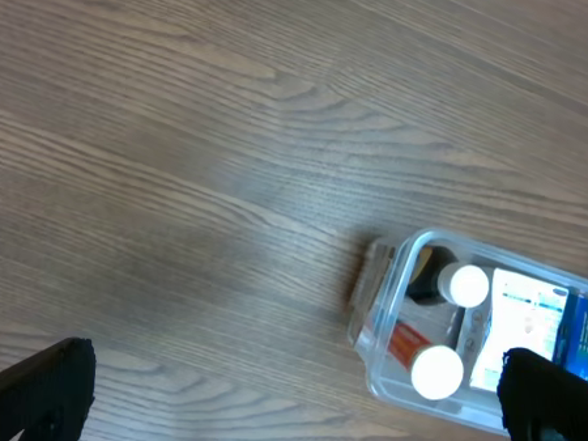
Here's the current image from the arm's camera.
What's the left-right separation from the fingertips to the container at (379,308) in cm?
6.6 to the right
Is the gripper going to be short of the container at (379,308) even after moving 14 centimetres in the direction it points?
yes
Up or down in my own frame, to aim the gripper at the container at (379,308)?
down
